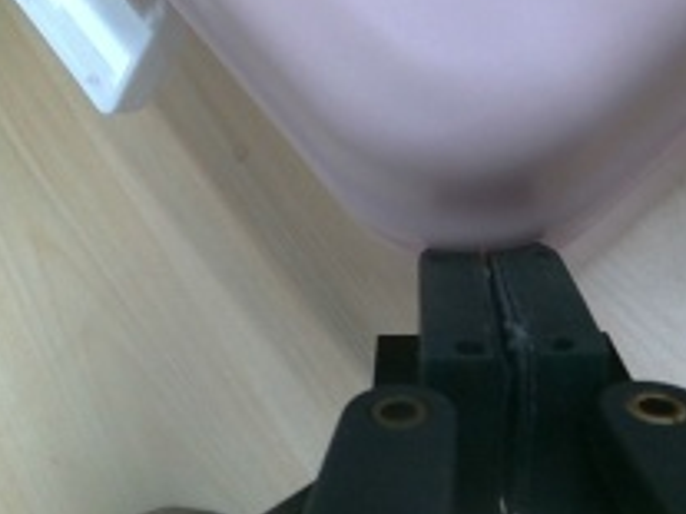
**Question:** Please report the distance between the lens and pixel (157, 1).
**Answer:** Pixel (157, 1) sits about 14.3 cm away.

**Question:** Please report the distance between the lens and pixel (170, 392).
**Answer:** Pixel (170, 392) sits about 25.2 cm away.

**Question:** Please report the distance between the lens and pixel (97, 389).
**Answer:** Pixel (97, 389) sits about 25.9 cm away.

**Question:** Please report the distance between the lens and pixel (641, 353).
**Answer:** Pixel (641, 353) sits about 21.6 cm away.

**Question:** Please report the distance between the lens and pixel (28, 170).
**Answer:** Pixel (28, 170) sits about 28.1 cm away.

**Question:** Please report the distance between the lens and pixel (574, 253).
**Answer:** Pixel (574, 253) sits about 22.6 cm away.

